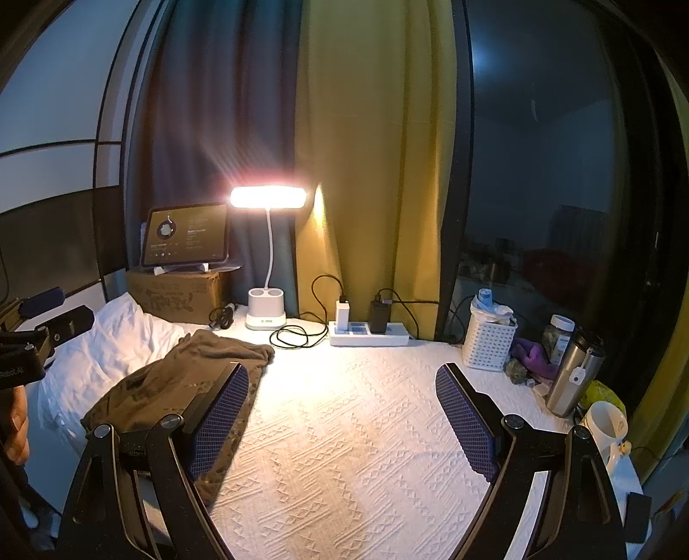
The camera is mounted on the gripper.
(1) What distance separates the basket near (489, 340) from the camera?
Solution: Roughly 0.491 m from the viewpoint.
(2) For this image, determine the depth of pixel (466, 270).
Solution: It's about 0.583 m away.
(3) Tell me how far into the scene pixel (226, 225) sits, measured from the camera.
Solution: Its depth is about 0.617 m.
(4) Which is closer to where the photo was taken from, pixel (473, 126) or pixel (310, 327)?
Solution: Pixel (473, 126) sits closer.
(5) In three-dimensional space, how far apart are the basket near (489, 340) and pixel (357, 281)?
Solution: I'd say 0.330 m.
